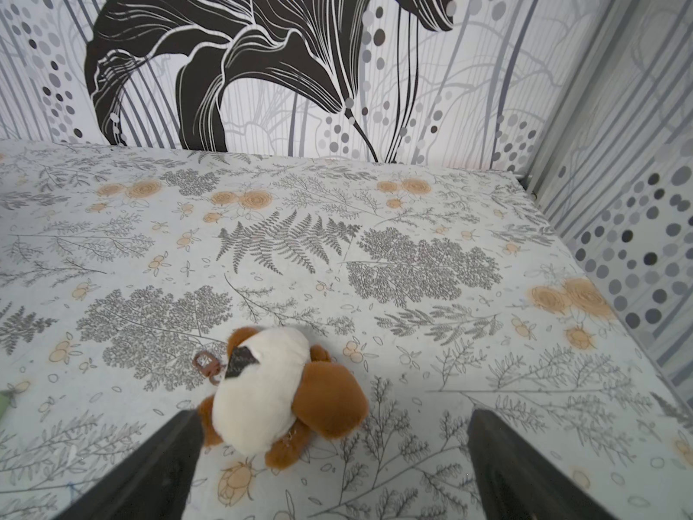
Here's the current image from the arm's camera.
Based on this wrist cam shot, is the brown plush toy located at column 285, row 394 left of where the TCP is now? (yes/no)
yes
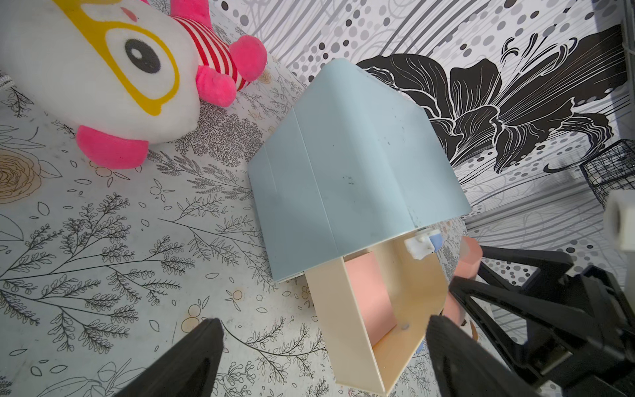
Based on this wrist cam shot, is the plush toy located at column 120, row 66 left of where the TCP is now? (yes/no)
yes
